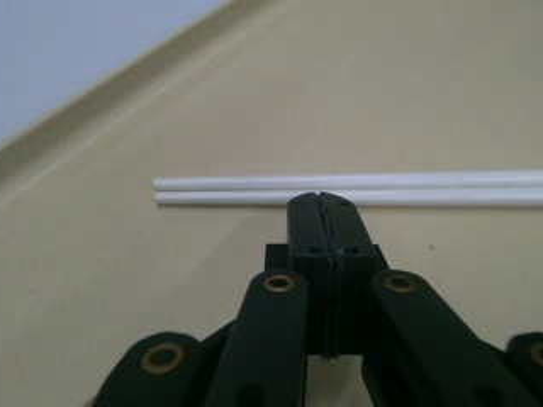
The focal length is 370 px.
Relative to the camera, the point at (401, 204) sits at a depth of 0.12 metres.
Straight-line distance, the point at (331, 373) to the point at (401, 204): 0.06 metres.
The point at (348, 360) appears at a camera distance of 0.09 metres.
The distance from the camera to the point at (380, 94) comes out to 0.15 metres.
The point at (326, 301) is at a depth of 0.07 metres.
